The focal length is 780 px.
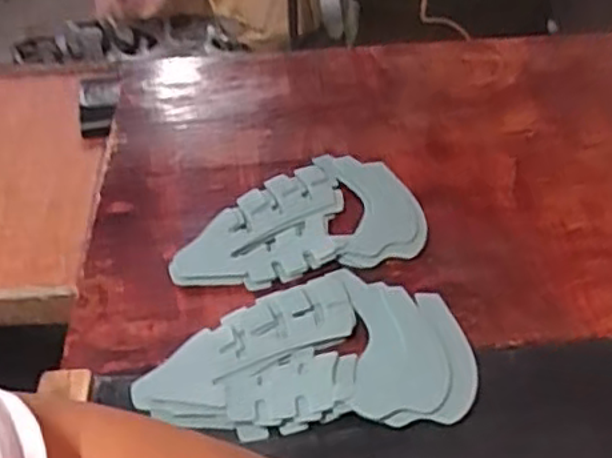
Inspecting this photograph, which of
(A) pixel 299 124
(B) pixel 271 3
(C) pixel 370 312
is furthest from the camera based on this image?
(B) pixel 271 3

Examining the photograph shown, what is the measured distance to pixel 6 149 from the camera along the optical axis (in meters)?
1.07

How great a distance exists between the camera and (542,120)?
2.446 ft

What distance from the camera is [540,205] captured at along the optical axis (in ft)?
2.13

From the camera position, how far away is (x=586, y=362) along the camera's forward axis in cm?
52.2

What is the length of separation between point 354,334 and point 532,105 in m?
0.34

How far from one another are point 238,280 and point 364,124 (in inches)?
8.65

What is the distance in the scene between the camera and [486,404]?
50.1 centimetres

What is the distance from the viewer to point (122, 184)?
681 mm

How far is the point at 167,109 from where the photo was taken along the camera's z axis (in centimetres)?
79.6

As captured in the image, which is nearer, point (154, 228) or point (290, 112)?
point (154, 228)

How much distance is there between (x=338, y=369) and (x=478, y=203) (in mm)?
218

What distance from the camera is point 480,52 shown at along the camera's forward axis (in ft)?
2.67

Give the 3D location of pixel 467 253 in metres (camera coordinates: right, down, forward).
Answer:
(0.127, 0.019, 0.617)

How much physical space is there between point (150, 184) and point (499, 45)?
1.292 feet

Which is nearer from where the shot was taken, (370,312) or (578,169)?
(370,312)

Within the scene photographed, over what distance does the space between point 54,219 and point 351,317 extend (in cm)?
54.6

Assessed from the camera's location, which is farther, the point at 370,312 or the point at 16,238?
the point at 16,238

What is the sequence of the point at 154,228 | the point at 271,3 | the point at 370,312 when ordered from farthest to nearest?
the point at 271,3
the point at 154,228
the point at 370,312

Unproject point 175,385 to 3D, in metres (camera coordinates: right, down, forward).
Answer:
(-0.086, 0.103, 0.513)

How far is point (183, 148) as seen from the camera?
71.7cm

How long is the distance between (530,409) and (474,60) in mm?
422

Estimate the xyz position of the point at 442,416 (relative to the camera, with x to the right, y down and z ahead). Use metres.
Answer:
(0.086, 0.118, 0.493)
